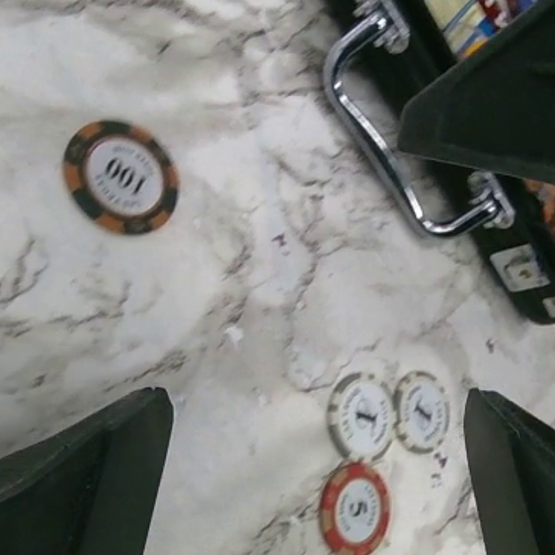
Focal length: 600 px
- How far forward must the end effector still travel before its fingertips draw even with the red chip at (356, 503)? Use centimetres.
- Roughly 2.5 centimetres ahead of the tips.
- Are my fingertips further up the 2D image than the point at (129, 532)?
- Yes.
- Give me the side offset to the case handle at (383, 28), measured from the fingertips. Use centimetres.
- Just about 2.5 centimetres right.
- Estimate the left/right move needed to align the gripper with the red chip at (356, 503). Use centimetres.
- Should be 1.3 centimetres right.
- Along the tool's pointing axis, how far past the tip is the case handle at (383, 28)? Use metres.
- About 0.192 metres, forward only.
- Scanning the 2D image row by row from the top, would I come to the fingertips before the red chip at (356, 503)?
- Yes.
